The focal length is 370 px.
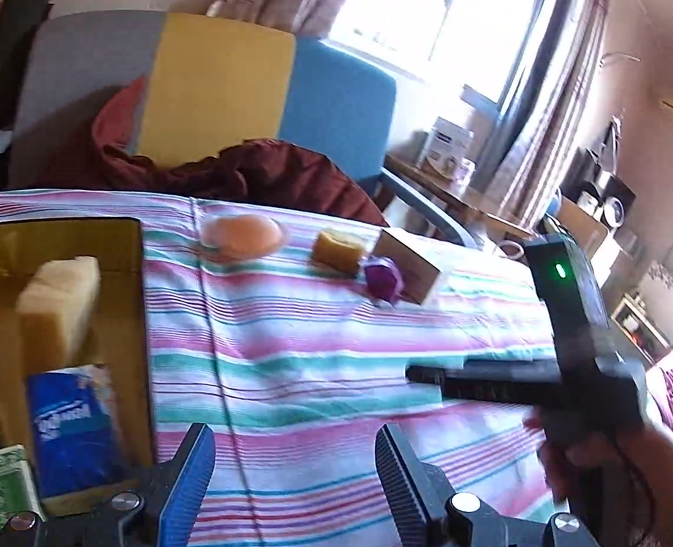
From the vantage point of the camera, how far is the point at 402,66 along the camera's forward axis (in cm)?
137.6

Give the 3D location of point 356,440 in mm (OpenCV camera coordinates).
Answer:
(14, 106, 217)

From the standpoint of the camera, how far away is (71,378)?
0.143 metres

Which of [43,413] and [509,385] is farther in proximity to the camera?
[509,385]

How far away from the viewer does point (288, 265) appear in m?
0.392

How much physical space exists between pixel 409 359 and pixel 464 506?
26.4 cm

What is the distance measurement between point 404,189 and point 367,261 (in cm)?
75.6

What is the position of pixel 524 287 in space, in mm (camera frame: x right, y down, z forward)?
(404, 16, 709)

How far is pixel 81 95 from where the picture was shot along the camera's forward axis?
70.0cm

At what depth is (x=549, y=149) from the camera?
157.2cm

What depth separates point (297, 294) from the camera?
0.347m

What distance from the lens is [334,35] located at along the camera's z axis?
122.7 cm

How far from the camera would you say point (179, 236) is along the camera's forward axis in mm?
360

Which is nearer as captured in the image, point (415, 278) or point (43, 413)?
point (43, 413)

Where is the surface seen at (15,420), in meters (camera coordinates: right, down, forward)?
(-0.180, 0.075, 0.133)

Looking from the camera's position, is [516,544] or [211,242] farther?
[211,242]

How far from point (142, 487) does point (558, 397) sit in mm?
195

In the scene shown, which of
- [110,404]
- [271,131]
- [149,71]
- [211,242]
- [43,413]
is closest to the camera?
[43,413]

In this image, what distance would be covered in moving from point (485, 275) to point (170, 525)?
67.0cm

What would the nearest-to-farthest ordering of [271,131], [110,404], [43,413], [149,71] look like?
[43,413] < [110,404] < [149,71] < [271,131]

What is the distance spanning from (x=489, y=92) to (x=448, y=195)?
957mm

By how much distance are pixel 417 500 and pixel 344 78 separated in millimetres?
1160

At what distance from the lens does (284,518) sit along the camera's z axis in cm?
15.6
